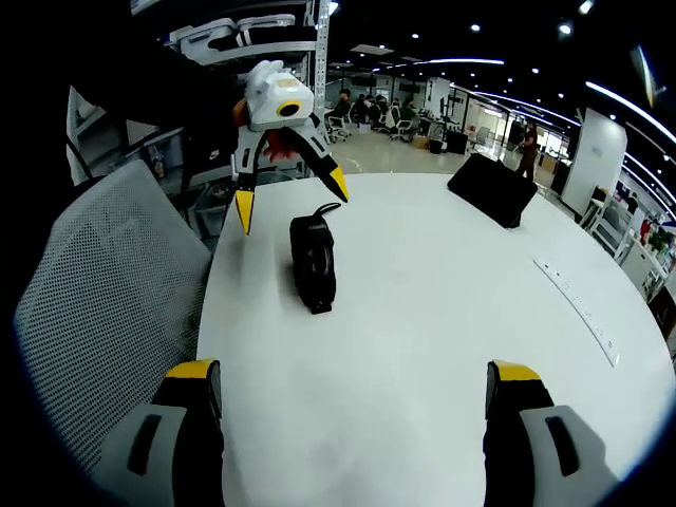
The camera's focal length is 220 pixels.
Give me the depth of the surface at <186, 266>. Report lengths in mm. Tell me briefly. 262 mm from the camera.
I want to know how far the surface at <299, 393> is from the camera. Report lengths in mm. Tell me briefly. 179 mm, roughly.
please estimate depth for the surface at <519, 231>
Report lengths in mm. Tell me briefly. About 426 mm.
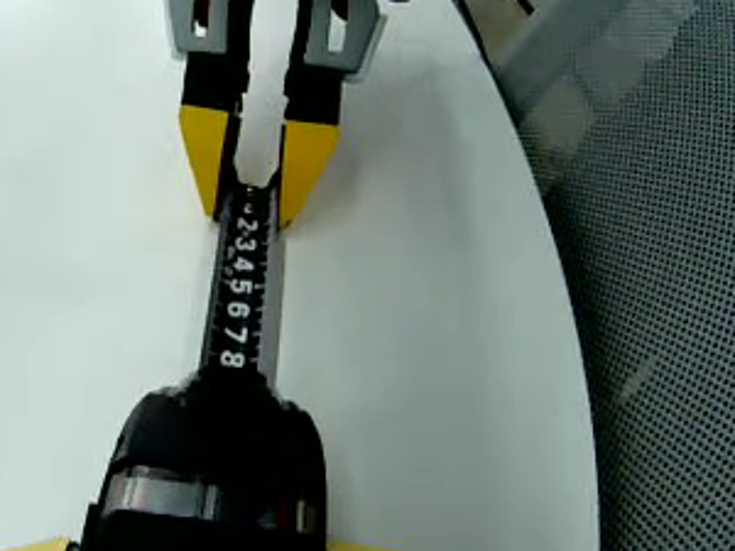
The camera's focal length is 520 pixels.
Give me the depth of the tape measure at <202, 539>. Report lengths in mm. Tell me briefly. 75 mm from the camera.
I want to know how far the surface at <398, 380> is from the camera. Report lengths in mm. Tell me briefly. 199 mm, roughly.
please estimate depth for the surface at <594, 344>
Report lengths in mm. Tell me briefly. About 261 mm.
